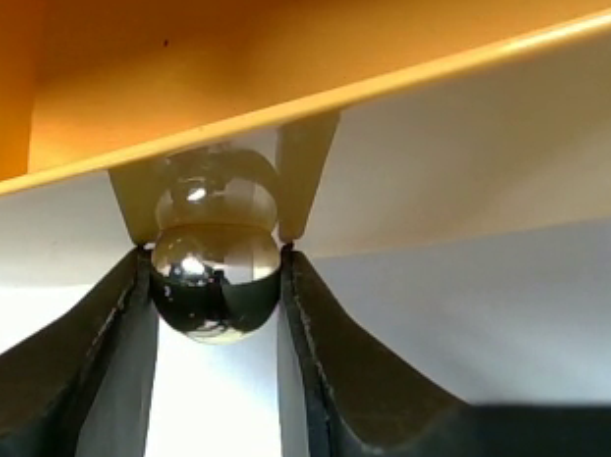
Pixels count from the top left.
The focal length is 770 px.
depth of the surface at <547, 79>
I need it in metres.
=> 0.089 m.
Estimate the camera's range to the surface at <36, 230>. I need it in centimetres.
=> 13.9 cm.
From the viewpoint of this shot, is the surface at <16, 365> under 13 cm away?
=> Yes.
